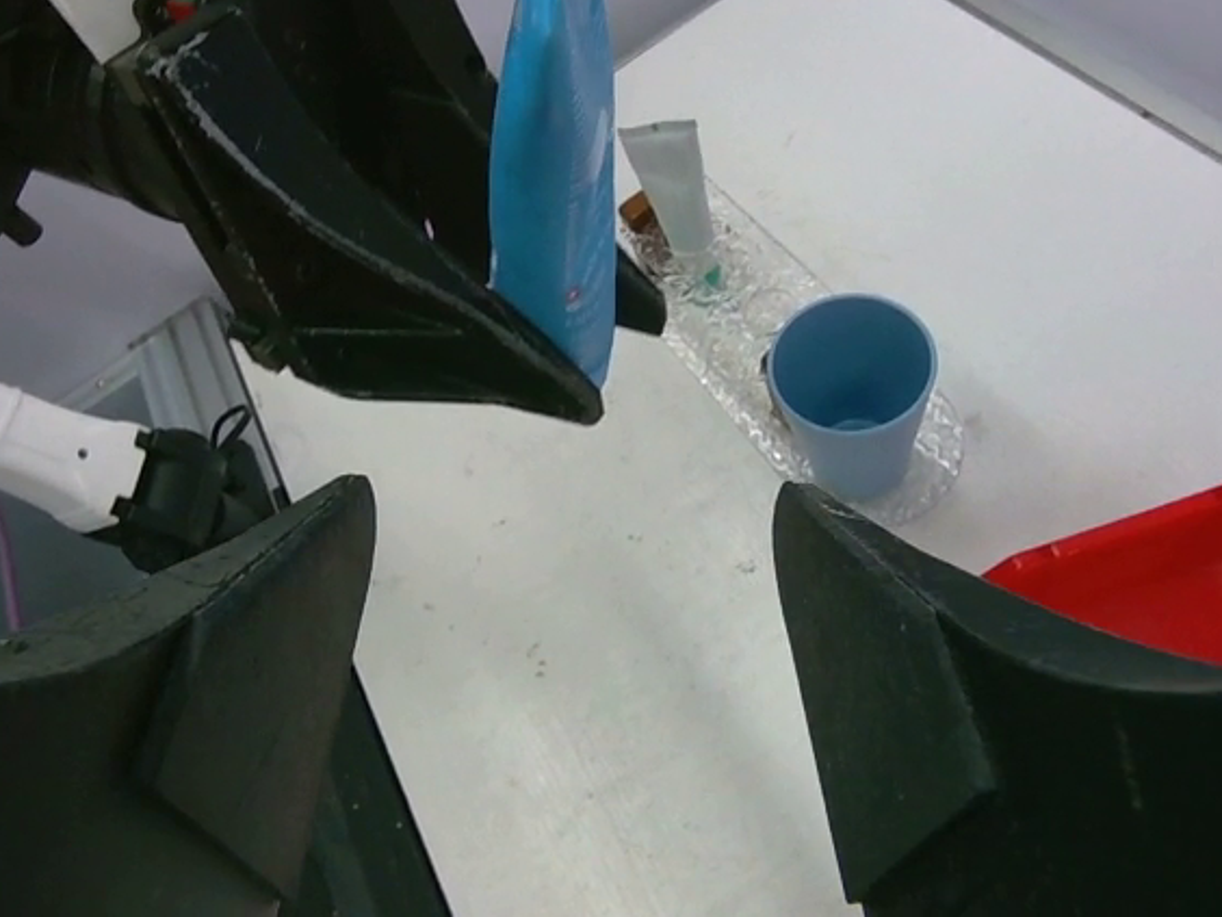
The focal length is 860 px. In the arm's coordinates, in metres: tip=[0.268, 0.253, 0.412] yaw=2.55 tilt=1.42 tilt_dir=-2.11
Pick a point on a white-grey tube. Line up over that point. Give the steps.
White-grey tube: at (661, 148)
Where the gripper would land: (790, 783)
Offset right in the picture ≈ -0.023 m
Offset up in the picture ≈ 0.342 m
Picture right, in the arm's axes = (cos(yaw), sin(yaw)) = (cos(2.55), sin(2.55)) = (-0.830, 0.558)
Picture up, in the arm's axes = (-sin(yaw), cos(yaw)) = (-0.558, -0.830)
Move = offset right * picture right + offset up * picture up = -0.023 * (-0.830, 0.558) + 0.342 * (-0.558, -0.830) = (-0.172, -0.297) m
Goal = tip + move = (0.268, 0.253) + (-0.172, -0.297) = (0.096, -0.044) m
Distance to move = sqrt((-0.172)^2 + (-0.297)^2) = 0.343 m
Lined up before the move (within 0.02 m)? 0.343 >= 0.02, so no
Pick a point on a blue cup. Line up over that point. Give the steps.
Blue cup: at (854, 358)
Where the gripper would land: (790, 783)
Offset right in the picture ≈ 0.071 m
Offset up in the picture ≈ 0.224 m
Picture right, in the arm's axes = (cos(yaw), sin(yaw)) = (cos(2.55), sin(2.55)) = (-0.830, 0.558)
Picture up, in the arm's axes = (-sin(yaw), cos(yaw)) = (-0.558, -0.830)
Move = offset right * picture right + offset up * picture up = 0.071 * (-0.830, 0.558) + 0.224 * (-0.558, -0.830) = (-0.184, -0.146) m
Goal = tip + move = (0.268, 0.253) + (-0.184, -0.146) = (0.084, 0.107) m
Distance to move = sqrt((-0.184)^2 + (-0.146)^2) = 0.235 m
Lined up before the move (within 0.02 m)? 0.235 >= 0.02, so no
